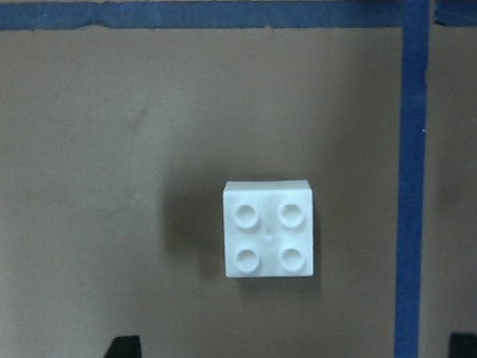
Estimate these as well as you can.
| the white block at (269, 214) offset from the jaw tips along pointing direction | 2 cm |
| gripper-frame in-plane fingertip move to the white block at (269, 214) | left 1 cm, then up 4 cm |
